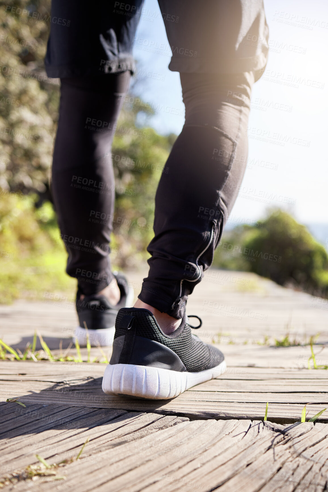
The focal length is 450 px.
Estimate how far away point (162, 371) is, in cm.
58.2
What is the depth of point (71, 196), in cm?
81.9
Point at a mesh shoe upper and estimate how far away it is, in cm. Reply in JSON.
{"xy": [174, 341], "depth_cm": 61.5}
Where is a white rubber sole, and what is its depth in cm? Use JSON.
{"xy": [153, 380], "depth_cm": 56.9}
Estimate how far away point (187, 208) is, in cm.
60.2
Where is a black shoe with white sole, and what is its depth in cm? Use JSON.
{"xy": [157, 358], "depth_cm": 58.6}
